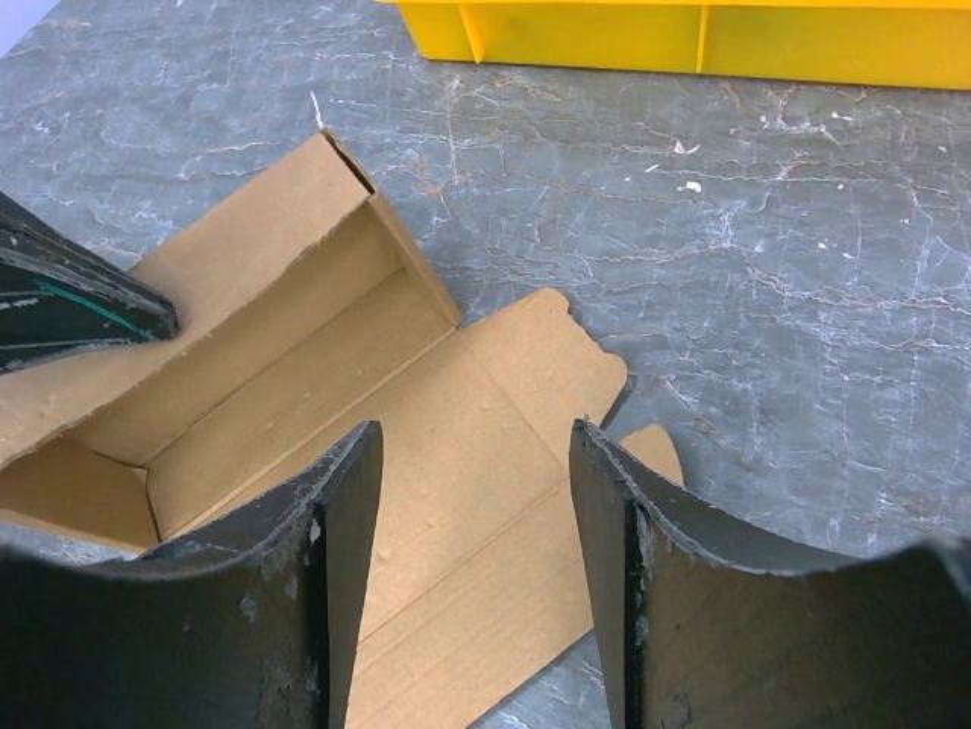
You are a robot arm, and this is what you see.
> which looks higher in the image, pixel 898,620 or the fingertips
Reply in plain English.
The fingertips are higher in the image.
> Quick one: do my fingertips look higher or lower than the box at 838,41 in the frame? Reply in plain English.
The fingertips are lower in the frame.
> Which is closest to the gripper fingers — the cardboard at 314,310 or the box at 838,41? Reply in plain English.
The cardboard — that one's closer.
